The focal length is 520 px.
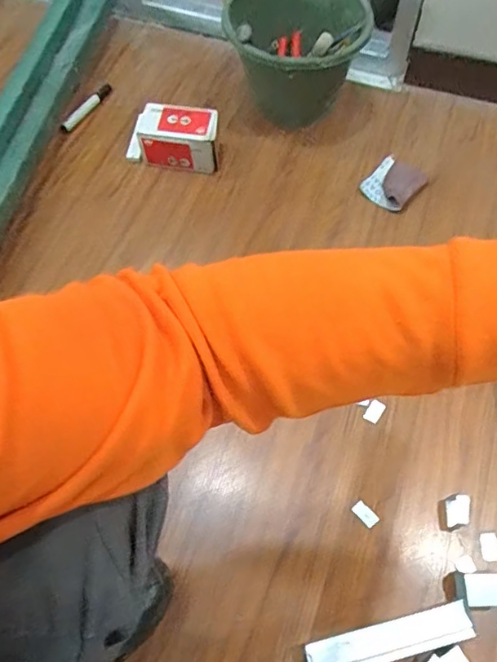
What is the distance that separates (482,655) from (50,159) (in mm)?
956

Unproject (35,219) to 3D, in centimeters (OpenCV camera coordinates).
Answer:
(-36.5, -19.0, 94.0)

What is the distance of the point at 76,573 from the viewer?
27.5 cm

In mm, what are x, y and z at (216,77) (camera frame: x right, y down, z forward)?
(-60, -502, 1078)

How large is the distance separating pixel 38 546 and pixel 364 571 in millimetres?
484

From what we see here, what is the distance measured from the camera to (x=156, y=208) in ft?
3.184

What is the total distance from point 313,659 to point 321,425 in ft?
0.948

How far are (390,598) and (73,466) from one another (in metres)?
0.534

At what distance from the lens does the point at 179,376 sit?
0.246 metres

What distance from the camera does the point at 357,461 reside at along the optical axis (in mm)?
703

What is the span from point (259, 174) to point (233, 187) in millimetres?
55

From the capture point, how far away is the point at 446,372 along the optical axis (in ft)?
0.833

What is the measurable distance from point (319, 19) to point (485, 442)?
30.78 inches

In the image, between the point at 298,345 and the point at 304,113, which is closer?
the point at 298,345

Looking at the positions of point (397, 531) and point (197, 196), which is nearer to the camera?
point (397, 531)

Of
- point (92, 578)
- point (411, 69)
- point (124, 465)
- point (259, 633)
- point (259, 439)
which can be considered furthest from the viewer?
point (411, 69)

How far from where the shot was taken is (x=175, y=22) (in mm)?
1177

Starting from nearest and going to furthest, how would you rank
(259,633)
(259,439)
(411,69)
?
(259,633) → (259,439) → (411,69)

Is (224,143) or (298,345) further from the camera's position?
(224,143)

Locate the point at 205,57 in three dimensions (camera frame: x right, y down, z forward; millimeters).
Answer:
(-85, -557, 1113)

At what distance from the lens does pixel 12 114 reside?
3.006ft

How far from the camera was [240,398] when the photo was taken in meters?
0.273

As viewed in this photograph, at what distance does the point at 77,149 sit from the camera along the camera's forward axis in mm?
1004
